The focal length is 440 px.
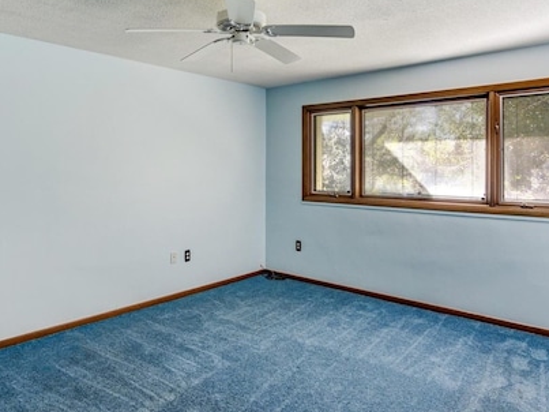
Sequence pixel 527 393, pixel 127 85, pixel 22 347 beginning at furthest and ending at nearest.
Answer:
pixel 127 85
pixel 22 347
pixel 527 393

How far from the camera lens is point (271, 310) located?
13.2 feet

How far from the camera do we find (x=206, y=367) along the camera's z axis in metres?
2.89

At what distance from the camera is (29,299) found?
3319mm

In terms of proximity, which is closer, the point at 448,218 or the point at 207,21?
the point at 207,21

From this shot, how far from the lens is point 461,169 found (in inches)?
156

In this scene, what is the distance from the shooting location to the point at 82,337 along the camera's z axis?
3.36 m

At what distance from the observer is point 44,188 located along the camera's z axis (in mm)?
3349

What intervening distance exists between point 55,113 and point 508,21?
331 cm

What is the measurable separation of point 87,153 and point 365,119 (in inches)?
107

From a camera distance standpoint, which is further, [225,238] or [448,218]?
[225,238]

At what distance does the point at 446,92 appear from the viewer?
389cm

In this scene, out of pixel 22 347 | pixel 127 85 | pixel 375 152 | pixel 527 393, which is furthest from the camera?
pixel 375 152

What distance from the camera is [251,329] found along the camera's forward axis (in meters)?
3.56

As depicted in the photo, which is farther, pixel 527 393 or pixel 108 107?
pixel 108 107

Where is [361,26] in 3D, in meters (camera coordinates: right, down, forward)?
(0.58, -1.20, 2.90)

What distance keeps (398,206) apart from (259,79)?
6.48 ft

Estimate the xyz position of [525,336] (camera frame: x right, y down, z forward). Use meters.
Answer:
(1.93, 1.00, 3.51)

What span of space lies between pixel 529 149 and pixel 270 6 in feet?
7.95

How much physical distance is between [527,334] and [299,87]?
127 inches

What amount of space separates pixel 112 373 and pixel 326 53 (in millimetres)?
2837

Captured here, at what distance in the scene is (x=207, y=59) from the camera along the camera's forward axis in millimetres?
3772

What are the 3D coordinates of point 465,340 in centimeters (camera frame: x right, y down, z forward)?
(143, 101, 341)
